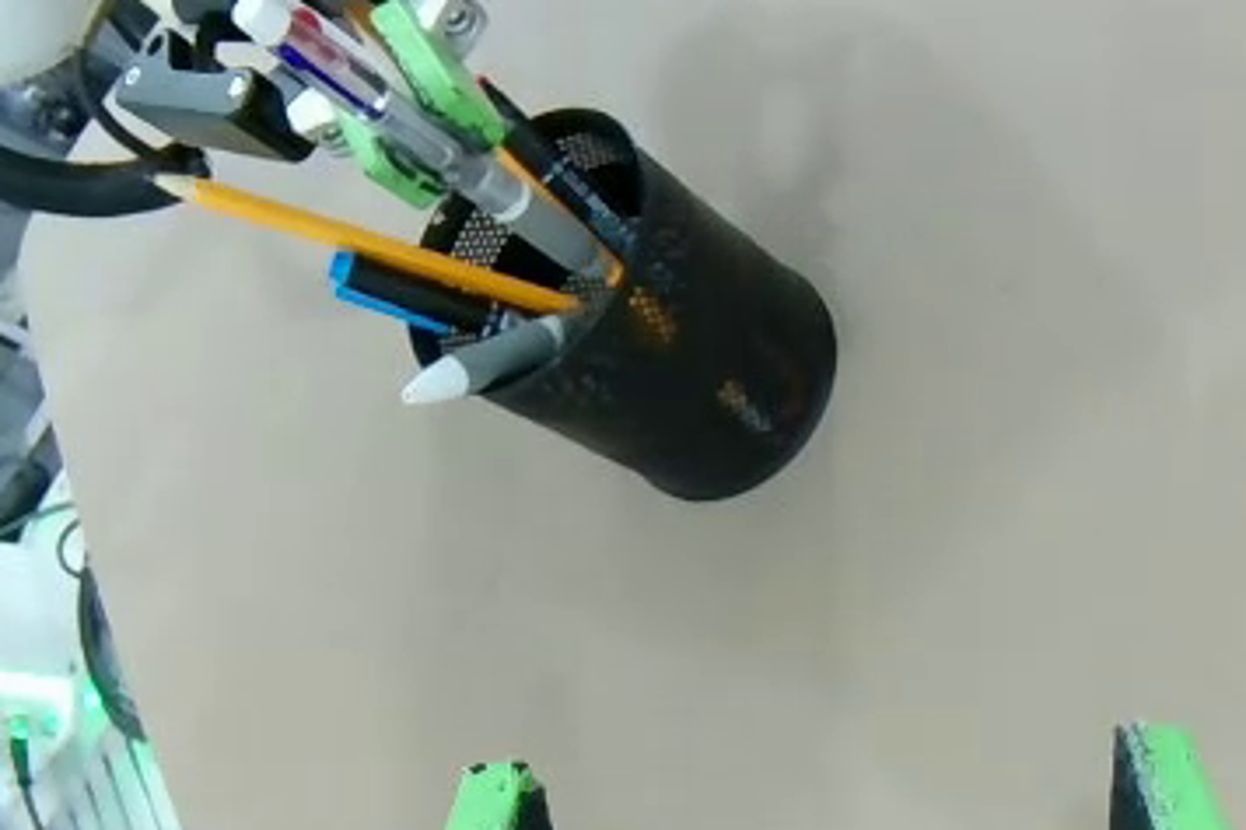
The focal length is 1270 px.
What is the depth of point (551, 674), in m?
0.40
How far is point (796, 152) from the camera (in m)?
0.41
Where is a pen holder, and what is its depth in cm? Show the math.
Position in the image: (691, 376)
Edge pixels: (586, 446), (708, 206)
Size in pixels = √((708 - 586)² + (446 - 206)²) = 269 px
Real size ≈ 7.2 cm
Depth = focal length × real size / size in pixels = 1270 × 7.2 / 269 = 34.0 cm
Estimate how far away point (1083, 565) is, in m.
0.32
